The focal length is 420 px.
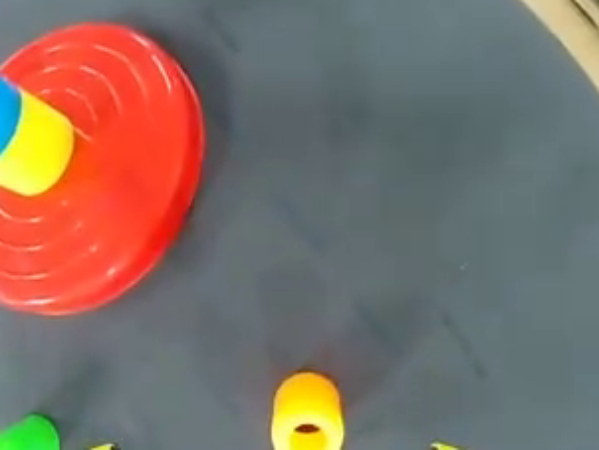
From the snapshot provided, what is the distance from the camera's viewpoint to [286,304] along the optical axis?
0.657 feet

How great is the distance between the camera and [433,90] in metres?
0.216

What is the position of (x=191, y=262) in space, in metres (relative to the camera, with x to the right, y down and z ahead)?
(-0.054, 0.018, 0.205)

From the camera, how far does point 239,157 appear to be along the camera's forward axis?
0.213 metres

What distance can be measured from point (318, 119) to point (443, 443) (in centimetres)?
17.9

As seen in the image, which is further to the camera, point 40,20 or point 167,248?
point 40,20

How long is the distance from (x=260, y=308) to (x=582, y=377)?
18.4cm

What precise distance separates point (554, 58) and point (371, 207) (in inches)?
6.48

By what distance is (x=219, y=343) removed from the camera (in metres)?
0.198

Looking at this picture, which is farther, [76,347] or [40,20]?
[40,20]

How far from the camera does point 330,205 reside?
0.207m

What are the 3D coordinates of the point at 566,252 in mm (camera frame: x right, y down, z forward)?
(147, 9, 199)

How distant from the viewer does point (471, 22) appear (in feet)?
0.733

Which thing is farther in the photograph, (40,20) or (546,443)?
(40,20)

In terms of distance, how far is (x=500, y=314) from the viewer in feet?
0.639

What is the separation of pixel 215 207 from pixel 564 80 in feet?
0.739

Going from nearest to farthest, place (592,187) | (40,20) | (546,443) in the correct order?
(546,443) < (592,187) < (40,20)

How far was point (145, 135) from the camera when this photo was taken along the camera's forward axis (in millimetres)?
193

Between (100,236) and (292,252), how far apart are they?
94mm

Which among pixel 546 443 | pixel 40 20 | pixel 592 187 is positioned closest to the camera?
pixel 546 443

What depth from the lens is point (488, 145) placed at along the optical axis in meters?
0.210

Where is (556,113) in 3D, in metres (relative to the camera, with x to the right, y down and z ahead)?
(0.152, -0.074, 0.212)

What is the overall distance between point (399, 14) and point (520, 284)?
16.8 cm
